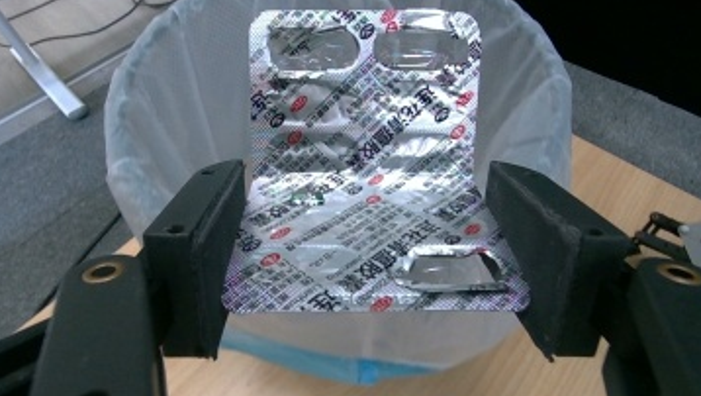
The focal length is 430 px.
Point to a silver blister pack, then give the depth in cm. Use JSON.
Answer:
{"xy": [369, 159], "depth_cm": 13.2}

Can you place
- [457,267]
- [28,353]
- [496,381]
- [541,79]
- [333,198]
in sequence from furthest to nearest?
[496,381]
[541,79]
[333,198]
[457,267]
[28,353]

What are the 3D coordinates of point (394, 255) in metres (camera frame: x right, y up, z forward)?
(0.010, -0.013, 0.099)

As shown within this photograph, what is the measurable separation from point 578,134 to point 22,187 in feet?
5.593

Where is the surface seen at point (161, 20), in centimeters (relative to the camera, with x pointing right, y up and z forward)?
(-11.1, 10.4, 24.5)

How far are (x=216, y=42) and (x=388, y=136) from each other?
196mm

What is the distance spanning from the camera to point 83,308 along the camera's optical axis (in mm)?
63

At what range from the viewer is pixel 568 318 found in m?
0.082

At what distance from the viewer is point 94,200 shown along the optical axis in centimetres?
123.3

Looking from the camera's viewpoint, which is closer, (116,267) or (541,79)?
(116,267)

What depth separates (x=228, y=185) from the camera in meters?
0.096

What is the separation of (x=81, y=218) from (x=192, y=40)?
116.7cm

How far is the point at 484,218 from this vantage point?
0.112m

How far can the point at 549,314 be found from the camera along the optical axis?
3.37 inches

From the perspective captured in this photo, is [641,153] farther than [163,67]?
Yes

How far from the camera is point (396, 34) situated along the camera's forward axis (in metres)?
0.125

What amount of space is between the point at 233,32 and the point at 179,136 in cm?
8.0

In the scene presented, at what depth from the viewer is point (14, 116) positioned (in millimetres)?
1410
